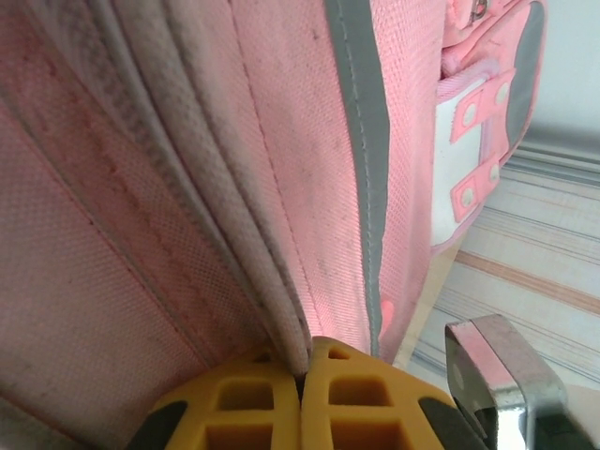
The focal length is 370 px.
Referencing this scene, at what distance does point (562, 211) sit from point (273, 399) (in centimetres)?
82.2

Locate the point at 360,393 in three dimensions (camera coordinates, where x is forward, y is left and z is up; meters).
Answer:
(0.072, -0.013, -0.034)

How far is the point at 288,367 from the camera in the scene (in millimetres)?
74

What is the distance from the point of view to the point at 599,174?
27.07 inches

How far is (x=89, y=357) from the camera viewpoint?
0.067m

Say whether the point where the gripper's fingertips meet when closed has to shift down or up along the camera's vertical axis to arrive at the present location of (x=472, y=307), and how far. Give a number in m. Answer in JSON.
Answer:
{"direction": "down", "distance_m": 0.133}

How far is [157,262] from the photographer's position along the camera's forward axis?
0.220 ft

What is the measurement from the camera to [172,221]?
63mm

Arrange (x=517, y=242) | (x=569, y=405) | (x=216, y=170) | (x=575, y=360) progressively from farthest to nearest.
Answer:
(x=517, y=242) > (x=575, y=360) > (x=569, y=405) > (x=216, y=170)

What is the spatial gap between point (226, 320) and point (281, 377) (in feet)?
0.056

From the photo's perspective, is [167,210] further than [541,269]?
No

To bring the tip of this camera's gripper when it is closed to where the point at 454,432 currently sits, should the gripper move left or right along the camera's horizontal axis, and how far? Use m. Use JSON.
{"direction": "right", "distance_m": 0.023}

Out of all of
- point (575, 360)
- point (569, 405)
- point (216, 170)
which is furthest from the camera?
point (575, 360)

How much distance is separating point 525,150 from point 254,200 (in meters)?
0.868

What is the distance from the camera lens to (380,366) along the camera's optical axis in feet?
0.244

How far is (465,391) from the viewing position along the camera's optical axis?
0.477ft

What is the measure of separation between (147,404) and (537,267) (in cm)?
78.8

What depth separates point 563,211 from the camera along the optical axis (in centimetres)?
69.9

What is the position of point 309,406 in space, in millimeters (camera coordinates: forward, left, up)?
(61, -2, -31)

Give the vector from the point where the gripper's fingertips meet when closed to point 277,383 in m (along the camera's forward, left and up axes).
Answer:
(-0.024, 0.004, 0.004)

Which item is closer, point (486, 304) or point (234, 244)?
point (234, 244)

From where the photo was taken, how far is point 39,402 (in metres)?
0.064

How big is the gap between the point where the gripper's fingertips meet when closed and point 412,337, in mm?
611

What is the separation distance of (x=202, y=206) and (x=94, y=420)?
0.050 m

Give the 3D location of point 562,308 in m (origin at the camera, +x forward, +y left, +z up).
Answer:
(0.653, -0.481, -0.156)

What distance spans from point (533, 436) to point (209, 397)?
109 millimetres
